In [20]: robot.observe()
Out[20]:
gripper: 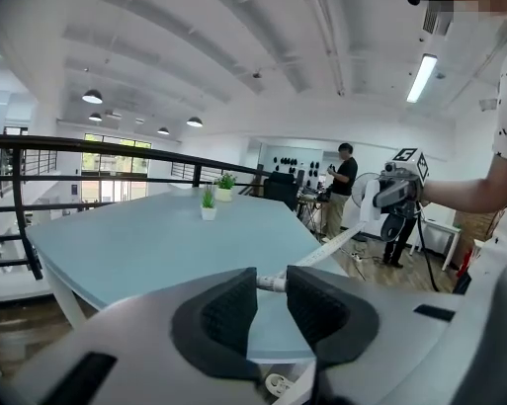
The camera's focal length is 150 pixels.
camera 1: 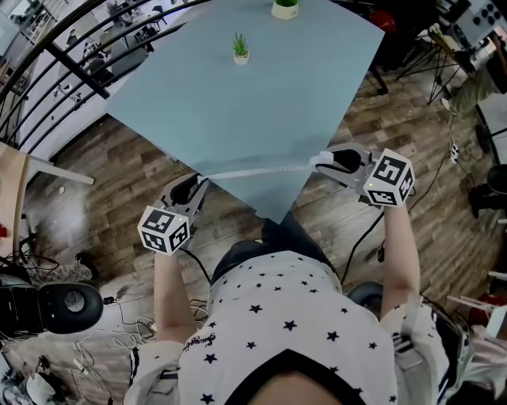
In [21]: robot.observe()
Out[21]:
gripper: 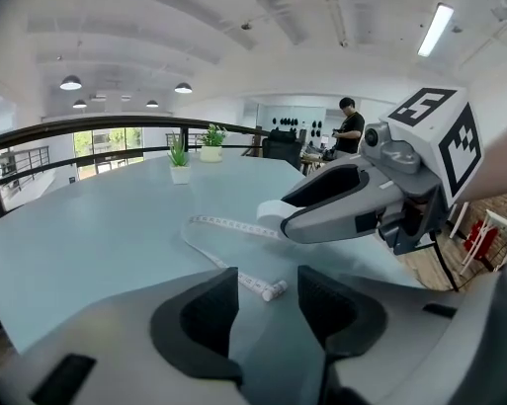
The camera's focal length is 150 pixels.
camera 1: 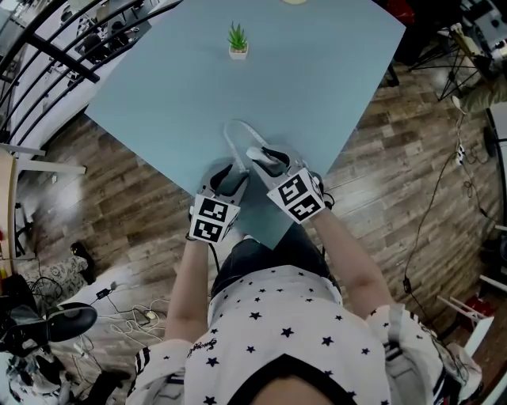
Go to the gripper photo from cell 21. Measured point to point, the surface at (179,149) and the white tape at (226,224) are 0.27 meters apart.
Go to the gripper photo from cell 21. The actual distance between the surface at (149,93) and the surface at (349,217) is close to 7.19 meters.
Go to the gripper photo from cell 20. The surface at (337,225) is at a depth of 2.36 meters.
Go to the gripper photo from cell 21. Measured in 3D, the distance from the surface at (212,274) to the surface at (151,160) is 0.79 meters.
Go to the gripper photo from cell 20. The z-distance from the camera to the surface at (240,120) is 4.70 meters.
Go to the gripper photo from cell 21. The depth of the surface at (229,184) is 0.42 meters.
